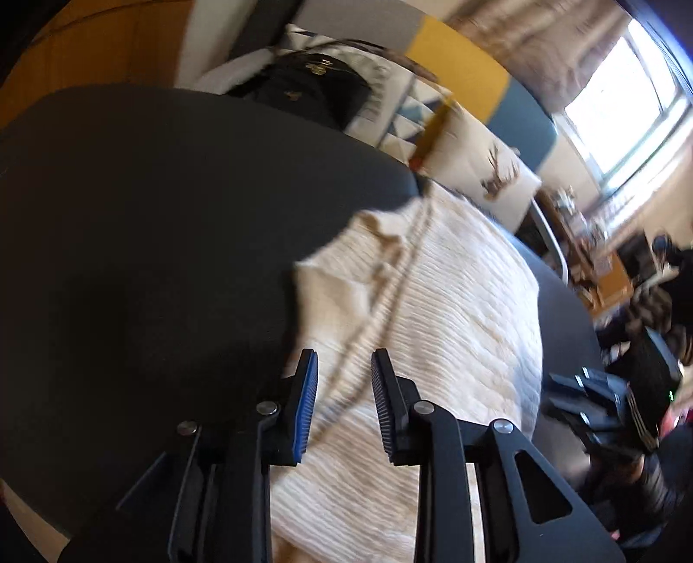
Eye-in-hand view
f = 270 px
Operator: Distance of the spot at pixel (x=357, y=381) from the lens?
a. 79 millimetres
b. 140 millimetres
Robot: b
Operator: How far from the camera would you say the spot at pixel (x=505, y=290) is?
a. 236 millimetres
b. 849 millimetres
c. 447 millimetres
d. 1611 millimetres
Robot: a
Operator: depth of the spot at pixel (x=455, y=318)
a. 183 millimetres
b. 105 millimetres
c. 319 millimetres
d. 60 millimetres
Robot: a
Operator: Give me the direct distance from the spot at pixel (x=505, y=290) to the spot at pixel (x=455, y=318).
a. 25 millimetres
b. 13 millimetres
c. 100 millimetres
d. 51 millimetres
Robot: c
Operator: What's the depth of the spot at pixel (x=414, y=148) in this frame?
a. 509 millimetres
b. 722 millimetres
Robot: b
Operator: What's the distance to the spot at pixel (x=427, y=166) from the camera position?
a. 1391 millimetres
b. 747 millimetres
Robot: b
